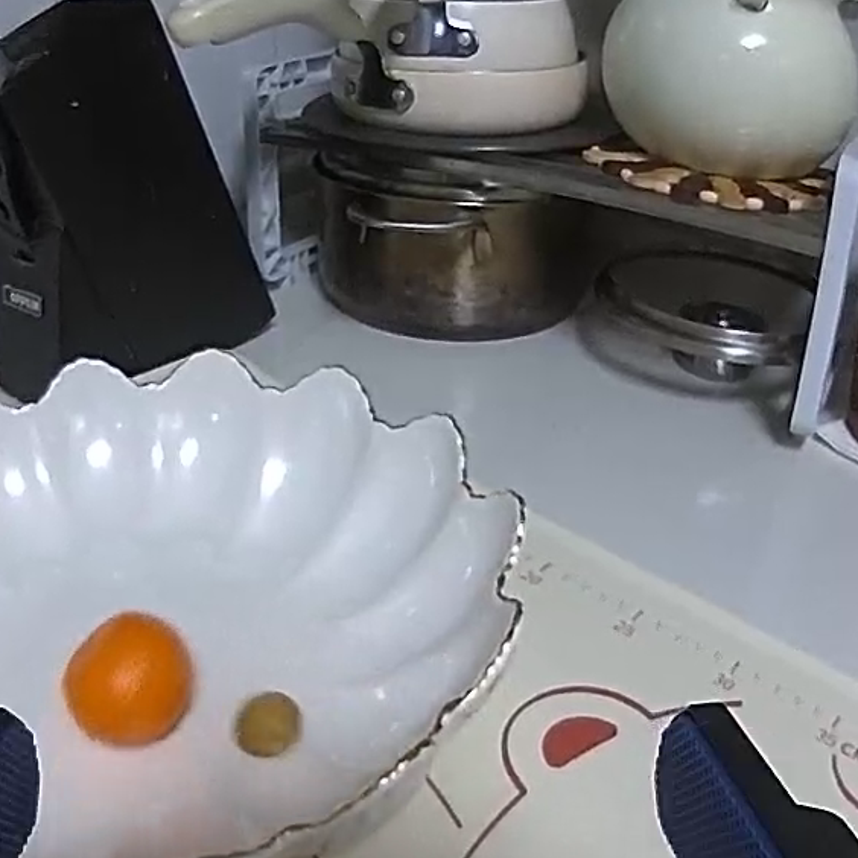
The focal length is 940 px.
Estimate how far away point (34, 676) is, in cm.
34.7
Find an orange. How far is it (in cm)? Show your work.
Position in the image: (133, 679)
Opposite edges: (87, 637), (176, 726)
Apparent span = sqrt((176 - 87)^2 + (726 - 637)^2) = 126 px
Physical span: about 4.3 cm
Distance from the camera = focal length * physical span / apparent span = 940 * 4.3 / 126 = 32.1 cm
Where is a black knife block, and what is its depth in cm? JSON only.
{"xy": [133, 274], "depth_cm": 51.7}
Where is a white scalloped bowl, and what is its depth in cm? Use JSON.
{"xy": [318, 549], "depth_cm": 40.3}
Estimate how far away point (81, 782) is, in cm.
30.4
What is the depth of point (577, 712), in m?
0.34
